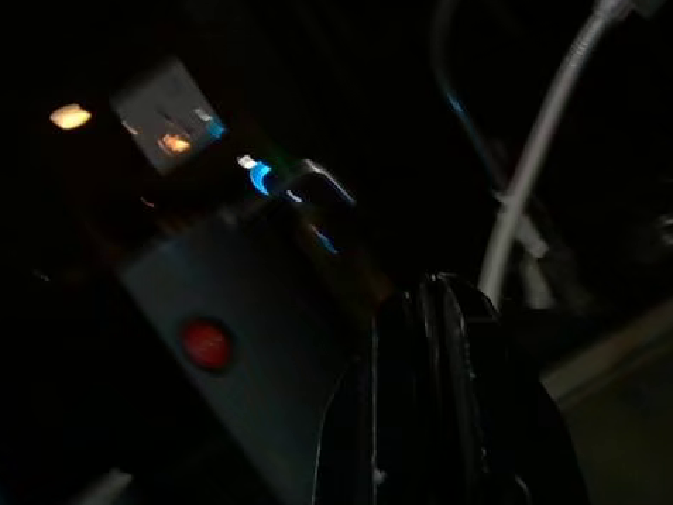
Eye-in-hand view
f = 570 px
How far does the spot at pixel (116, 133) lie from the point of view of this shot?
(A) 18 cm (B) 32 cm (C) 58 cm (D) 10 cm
(C) 58 cm
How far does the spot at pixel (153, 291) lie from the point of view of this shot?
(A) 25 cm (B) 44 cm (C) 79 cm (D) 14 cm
(B) 44 cm
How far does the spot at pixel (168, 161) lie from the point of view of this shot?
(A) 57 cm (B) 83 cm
(A) 57 cm
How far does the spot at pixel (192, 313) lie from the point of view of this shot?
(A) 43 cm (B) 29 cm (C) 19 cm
(A) 43 cm
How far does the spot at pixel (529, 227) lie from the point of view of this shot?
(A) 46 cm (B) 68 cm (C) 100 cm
(A) 46 cm
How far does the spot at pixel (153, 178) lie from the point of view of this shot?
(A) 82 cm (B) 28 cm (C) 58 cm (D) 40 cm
(C) 58 cm
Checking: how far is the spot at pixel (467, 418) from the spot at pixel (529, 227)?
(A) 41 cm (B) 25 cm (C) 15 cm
(A) 41 cm
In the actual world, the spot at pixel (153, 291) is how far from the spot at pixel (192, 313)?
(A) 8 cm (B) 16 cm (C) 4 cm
(C) 4 cm
